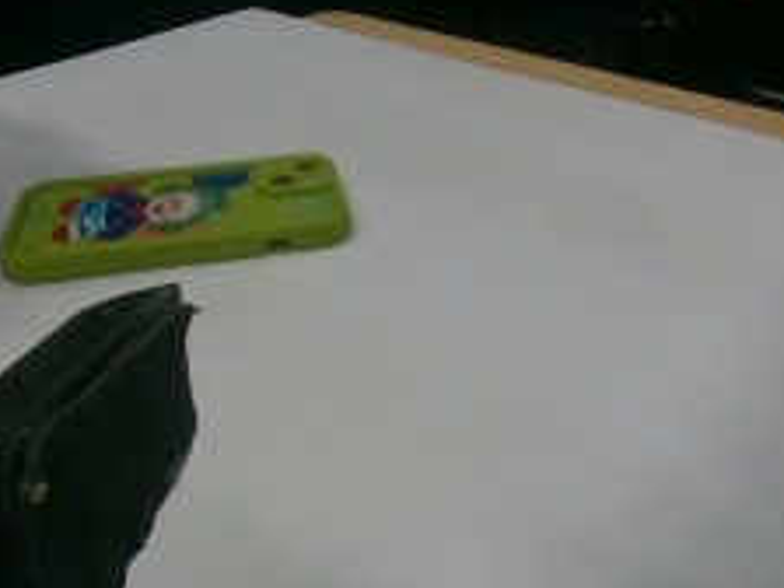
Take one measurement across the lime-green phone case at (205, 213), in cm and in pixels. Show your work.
Physical span ≈ 14.8 cm
Endpoints: (6, 235), (343, 198)
Span in the image = √((343 - 6)² + (235 - 198)²) = 339 px
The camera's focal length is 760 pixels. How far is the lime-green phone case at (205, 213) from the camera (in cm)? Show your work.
Distance from the camera = focal length × physical span / span in the image = 760 × 14.8 / 339 = 33.2 cm
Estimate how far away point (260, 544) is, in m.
0.21
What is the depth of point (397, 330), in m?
0.29
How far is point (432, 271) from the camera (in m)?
0.33
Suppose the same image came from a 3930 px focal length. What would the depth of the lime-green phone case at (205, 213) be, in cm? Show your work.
Distance from the camera = focal length × physical span / span in the image = 3930 × 14.8 / 339 = 171.6 cm
